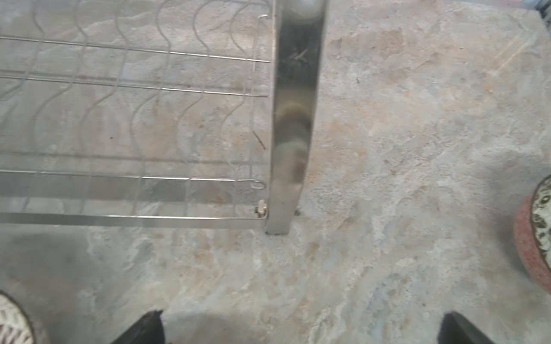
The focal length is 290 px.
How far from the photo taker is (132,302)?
252 mm

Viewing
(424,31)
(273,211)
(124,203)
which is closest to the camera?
(273,211)

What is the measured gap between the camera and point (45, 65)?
0.33 m

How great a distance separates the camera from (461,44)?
0.38 meters

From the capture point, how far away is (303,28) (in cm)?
11.1

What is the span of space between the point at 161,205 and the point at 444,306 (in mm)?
274

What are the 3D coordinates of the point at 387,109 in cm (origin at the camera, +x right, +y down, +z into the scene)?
(13.3, -7.0, 33.1)

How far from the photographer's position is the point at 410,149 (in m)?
0.31

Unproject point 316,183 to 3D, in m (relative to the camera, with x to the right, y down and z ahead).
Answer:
(0.042, 0.011, 0.294)

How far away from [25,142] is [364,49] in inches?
14.78

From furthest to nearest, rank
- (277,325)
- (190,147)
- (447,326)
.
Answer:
1. (190,147)
2. (277,325)
3. (447,326)

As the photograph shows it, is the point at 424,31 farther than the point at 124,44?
Yes

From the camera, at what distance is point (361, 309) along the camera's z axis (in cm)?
25.3

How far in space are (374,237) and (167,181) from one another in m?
0.20

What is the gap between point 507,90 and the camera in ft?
1.15

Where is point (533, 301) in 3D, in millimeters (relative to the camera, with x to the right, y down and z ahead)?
(247, 116, 259)

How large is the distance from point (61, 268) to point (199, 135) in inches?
6.08

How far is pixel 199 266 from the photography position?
0.862 ft

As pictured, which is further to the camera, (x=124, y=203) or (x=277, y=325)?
(x=124, y=203)

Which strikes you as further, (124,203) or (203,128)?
(203,128)

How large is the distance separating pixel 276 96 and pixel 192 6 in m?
0.31

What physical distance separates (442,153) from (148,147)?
0.31m

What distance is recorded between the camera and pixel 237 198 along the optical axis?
0.937ft
